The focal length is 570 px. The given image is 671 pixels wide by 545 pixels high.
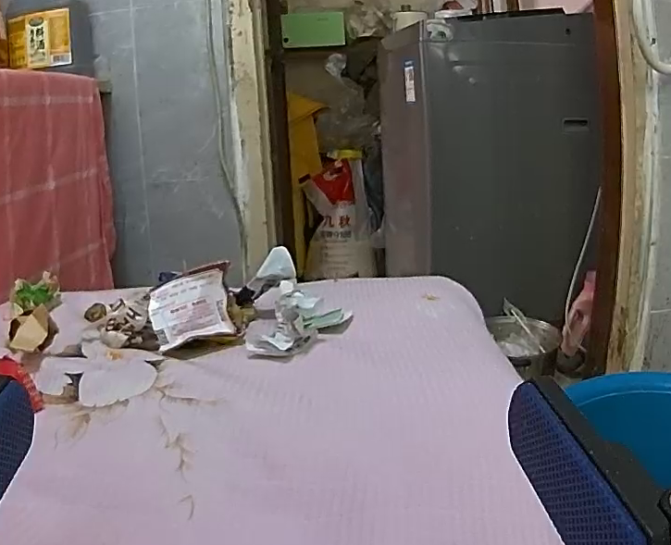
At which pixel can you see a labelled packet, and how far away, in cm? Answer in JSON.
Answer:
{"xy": [191, 317], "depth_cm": 36.8}

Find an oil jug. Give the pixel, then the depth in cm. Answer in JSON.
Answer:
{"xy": [46, 18], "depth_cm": 73.8}

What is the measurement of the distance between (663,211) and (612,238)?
126 millimetres

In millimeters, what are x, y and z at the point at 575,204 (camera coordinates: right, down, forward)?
(603, -155, 1330)

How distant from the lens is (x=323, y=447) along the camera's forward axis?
0.873ft

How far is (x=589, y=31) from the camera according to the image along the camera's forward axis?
1228 mm

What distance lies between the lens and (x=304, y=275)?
1.91m

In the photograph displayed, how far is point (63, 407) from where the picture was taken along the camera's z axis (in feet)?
0.96

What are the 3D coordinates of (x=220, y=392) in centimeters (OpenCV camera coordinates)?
(-6.1, 6.6, 30.3)

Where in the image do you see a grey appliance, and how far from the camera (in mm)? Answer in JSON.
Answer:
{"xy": [487, 142], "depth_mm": 1277}

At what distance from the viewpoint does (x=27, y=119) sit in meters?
0.57

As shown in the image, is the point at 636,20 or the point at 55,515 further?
the point at 636,20

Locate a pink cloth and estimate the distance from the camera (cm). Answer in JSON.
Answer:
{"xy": [288, 503], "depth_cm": 22.9}

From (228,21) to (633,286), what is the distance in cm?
88.9

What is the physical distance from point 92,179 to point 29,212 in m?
0.18

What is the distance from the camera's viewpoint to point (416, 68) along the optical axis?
1.25 meters

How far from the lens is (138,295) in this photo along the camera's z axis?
1.689 feet

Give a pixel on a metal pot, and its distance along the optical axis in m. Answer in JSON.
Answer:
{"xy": [524, 337], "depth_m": 1.272}

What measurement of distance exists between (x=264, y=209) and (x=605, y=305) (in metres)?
0.72

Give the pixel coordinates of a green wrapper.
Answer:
(35,292)

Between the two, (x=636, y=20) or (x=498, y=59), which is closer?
(x=636, y=20)

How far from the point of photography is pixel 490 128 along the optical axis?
1.27m

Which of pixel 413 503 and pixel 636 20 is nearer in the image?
pixel 413 503
